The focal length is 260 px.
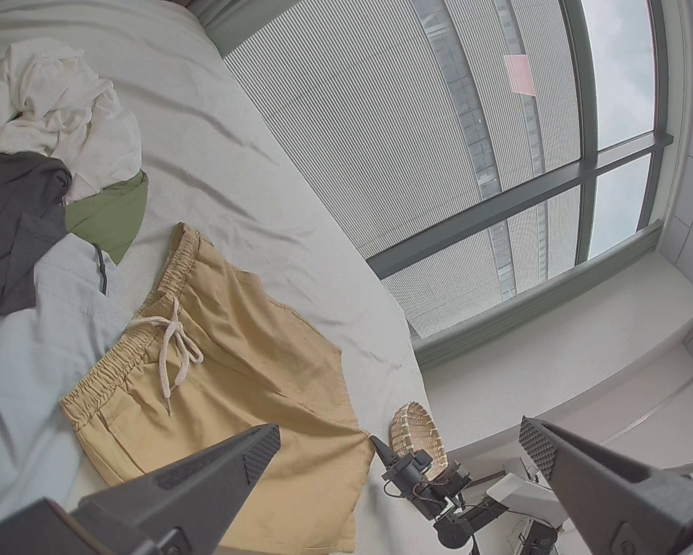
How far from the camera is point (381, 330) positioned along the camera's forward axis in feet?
3.540

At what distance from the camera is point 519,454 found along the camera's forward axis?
1698 millimetres

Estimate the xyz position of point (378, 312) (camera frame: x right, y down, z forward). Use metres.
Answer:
(0.144, 0.159, 1.169)

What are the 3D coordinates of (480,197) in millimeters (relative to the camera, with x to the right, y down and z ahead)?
(801, -506, 1417)

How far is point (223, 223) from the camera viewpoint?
48.4 centimetres

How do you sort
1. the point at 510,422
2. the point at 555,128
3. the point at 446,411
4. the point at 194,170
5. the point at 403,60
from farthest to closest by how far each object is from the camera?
1. the point at 446,411
2. the point at 510,422
3. the point at 555,128
4. the point at 403,60
5. the point at 194,170

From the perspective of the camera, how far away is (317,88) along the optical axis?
1.023 m

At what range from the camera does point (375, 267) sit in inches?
62.87

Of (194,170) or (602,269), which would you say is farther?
(602,269)

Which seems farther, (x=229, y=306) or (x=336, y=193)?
(x=336, y=193)

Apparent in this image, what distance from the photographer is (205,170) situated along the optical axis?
0.490m

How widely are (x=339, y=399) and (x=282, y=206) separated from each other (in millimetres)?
559

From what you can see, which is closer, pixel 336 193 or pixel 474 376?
pixel 336 193

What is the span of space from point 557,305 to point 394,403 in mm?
1946

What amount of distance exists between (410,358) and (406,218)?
80.6 centimetres

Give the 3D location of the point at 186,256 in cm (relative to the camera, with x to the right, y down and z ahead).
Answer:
(-21.7, -3.0, 33.0)

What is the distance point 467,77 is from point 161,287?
1.438 m

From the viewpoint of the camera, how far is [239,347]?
0.334m

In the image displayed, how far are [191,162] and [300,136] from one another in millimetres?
830

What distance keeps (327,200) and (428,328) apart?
130.0cm

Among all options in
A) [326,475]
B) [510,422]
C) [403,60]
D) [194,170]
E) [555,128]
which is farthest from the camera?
[510,422]

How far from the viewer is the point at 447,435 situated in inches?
67.49

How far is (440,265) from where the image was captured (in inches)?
63.60
